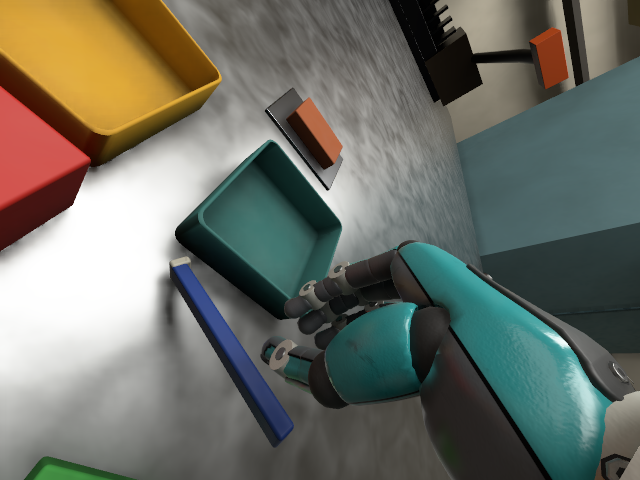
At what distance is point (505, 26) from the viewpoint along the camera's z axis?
2.78 m

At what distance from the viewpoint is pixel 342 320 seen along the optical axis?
4.65 inches

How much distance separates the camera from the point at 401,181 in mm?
699

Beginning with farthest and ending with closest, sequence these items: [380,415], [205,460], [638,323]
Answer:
[638,323]
[380,415]
[205,460]

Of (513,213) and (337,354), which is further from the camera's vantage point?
(513,213)

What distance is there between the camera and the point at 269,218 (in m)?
0.27

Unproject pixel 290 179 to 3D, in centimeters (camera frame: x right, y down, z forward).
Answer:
(-3.3, -6.8, 27.8)

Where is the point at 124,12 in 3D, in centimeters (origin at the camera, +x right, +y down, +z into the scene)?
(-16.2, -18.9, 20.6)

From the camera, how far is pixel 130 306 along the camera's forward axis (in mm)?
162

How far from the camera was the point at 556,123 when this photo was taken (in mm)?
1835

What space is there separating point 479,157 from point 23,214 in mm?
2601

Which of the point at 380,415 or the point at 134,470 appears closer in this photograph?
the point at 134,470

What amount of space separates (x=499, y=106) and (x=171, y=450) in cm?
442.6

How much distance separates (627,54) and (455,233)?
3.71 metres

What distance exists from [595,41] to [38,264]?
4.56 metres

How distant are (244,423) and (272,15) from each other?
560 mm

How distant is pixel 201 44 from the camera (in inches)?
10.80

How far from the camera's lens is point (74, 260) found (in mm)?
148

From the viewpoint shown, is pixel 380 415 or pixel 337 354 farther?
pixel 380 415

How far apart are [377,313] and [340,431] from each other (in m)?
0.28

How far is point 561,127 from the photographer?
177.7cm

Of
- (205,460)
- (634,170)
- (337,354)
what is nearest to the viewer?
(337,354)

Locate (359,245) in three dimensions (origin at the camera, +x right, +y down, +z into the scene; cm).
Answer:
(6.6, 0.9, 41.5)
